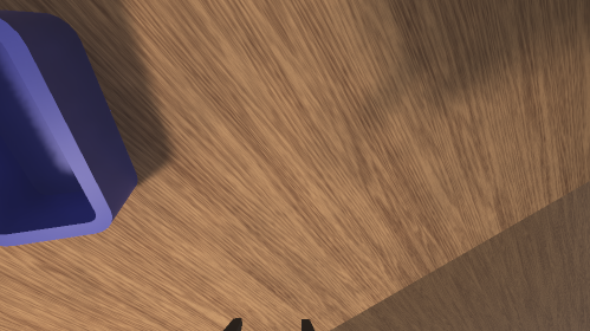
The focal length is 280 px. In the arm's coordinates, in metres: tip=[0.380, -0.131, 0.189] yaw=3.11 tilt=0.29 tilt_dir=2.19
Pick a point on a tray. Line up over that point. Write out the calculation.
Tray: pixel (7, 134)
Going straight down, the gripper lands at: (258, 186)
Offset right in the picture ≈ -0.139 m
Offset up in the picture ≈ 0.046 m
Picture right, in the arm's axes = (cos(yaw), sin(yaw)) = (cos(3.11), sin(3.11)) = (-1.000, 0.032)
Picture up, in the arm's axes = (-sin(yaw), cos(yaw)) = (-0.032, -1.000)
Move = offset right · picture right + offset up · picture up = -0.139 · (-1.000, 0.032) + 0.046 · (-0.032, -1.000) = (0.138, -0.050) m
Goal = tip + move = (0.380, -0.131) + (0.138, -0.050) = (0.518, -0.181) m
Distance to move = √(0.138² + (-0.050)²) = 0.147 m
Lined up before the move (within 0.02 m)? 0.147 ≥ 0.02, so no
